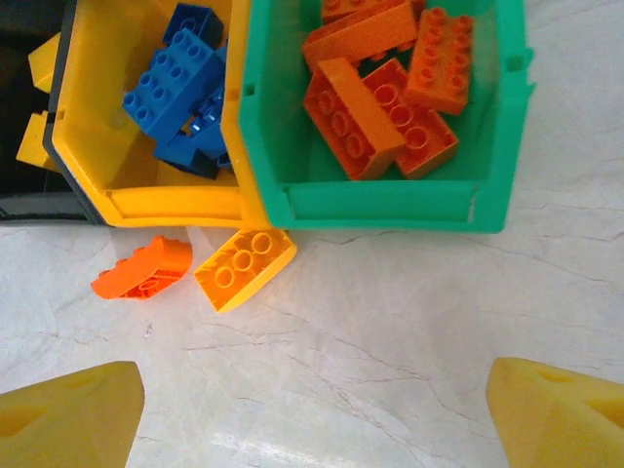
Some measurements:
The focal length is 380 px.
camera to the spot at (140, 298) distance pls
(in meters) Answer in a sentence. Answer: The distance between the lens and the spot at (140, 298) is 0.28m.
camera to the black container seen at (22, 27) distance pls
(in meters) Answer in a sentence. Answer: The distance between the lens and the black container seen at (22, 27) is 0.31m.
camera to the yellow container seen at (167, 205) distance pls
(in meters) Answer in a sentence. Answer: The distance between the lens and the yellow container seen at (167, 205) is 0.23m.
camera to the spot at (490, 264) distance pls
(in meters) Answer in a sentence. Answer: The distance between the lens and the spot at (490, 264) is 0.21m.
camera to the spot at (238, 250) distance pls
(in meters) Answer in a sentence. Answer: The distance between the lens and the spot at (238, 250) is 0.24m.
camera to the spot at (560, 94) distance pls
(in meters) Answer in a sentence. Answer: The distance between the lens and the spot at (560, 94) is 0.21m.
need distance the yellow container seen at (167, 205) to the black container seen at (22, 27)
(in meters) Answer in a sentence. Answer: The 3D distance between the yellow container seen at (167, 205) and the black container seen at (22, 27) comes to 0.22m.
